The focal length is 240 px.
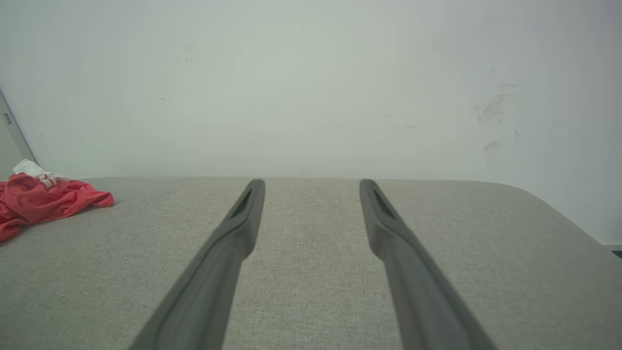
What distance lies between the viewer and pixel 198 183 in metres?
0.50

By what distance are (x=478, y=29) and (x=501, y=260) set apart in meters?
0.48

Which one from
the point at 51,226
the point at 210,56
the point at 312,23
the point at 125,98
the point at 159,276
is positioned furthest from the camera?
the point at 125,98

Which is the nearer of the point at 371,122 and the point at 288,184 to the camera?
the point at 288,184

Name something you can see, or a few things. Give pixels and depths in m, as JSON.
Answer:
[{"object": "garment", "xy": [44, 199], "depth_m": 0.377}]

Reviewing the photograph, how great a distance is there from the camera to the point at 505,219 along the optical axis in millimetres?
343

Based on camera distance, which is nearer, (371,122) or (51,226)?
(51,226)

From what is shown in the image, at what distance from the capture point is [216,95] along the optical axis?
62.6 cm

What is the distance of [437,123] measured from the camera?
577 millimetres

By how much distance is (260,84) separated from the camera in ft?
1.97

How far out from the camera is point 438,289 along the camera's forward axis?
0.06 meters

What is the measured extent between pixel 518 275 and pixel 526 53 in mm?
505

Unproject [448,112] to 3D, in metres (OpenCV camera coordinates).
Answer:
(0.333, -0.146, 0.563)

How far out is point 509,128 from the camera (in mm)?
558

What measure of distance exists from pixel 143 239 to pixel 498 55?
2.482ft

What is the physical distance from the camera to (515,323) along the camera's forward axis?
0.681 ft

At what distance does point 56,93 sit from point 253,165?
2.164 ft

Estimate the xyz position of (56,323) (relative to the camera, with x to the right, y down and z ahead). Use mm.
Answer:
(-258, 154, 222)
